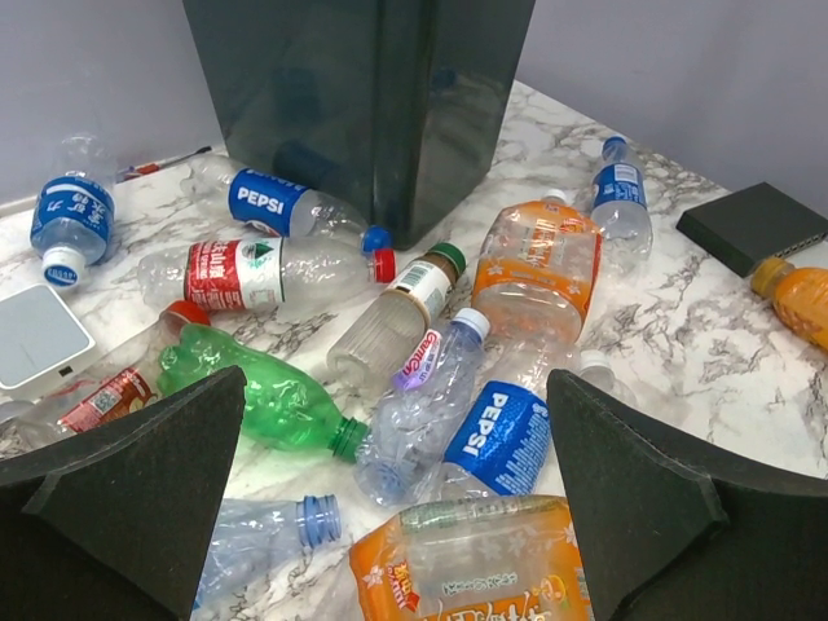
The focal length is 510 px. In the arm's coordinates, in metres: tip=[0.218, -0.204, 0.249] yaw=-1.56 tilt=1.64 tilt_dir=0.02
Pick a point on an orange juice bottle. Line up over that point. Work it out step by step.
Orange juice bottle: at (538, 264)
Going straight down, the gripper lands at: (386, 568)
Offset right in the image: about 0.124 m
Offset up in the image: about 0.257 m
Image right, in the arm's axes = (cos(yaw), sin(yaw)) = (cos(-1.56), sin(-1.56)) = (0.011, -1.000)
Image up, in the arm's axes = (-sin(yaw), cos(yaw)) = (1.000, 0.011)
Move = offset right * image right + offset up * image up = 0.124 * (0.011, -1.000) + 0.257 * (1.000, 0.011) = (0.258, -0.121) m
Goal = tip + move = (0.218, -0.204) + (0.258, -0.121) = (0.476, -0.325) m
Distance to move = sqrt(0.258^2 + (-0.121)^2) = 0.285 m
Already lined up (within 0.02 m)? 0.285 >= 0.02, so no
